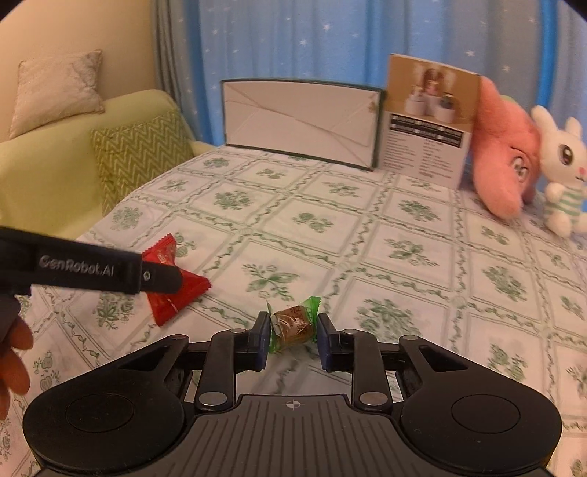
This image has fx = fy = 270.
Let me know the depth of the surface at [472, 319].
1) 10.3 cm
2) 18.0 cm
2
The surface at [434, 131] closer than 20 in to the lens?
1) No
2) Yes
2
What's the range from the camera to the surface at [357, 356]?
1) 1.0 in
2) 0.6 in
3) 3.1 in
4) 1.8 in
3
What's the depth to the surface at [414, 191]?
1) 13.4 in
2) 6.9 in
1
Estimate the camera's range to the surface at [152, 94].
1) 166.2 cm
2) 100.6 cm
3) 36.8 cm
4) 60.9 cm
2
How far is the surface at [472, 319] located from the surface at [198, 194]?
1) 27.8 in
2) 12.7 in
2
